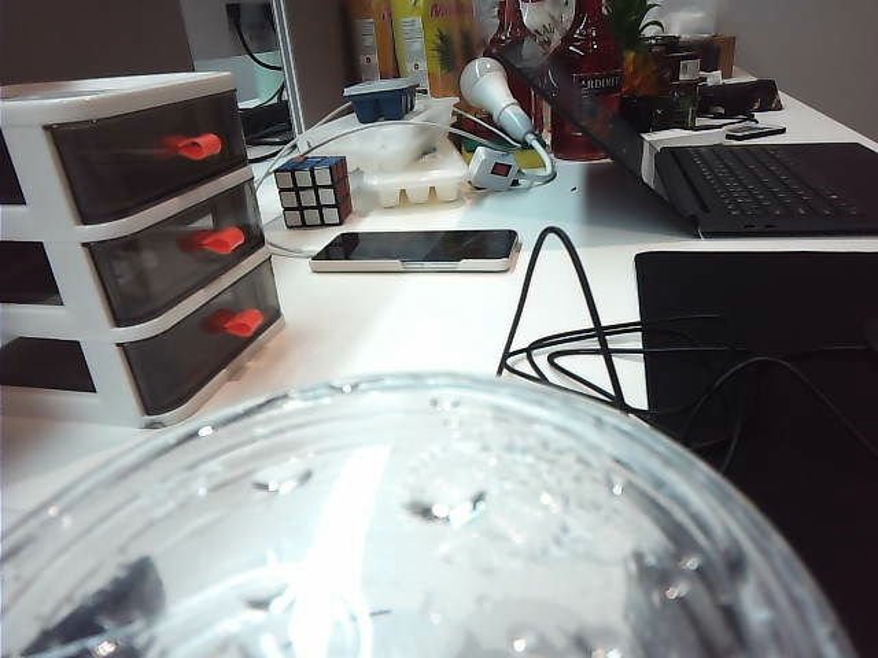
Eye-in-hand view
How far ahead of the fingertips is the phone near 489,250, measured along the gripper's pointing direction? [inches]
16 in.
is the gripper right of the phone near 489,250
Nope.
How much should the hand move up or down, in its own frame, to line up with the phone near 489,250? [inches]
Down: 4 in.
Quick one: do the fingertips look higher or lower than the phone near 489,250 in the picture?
Lower.
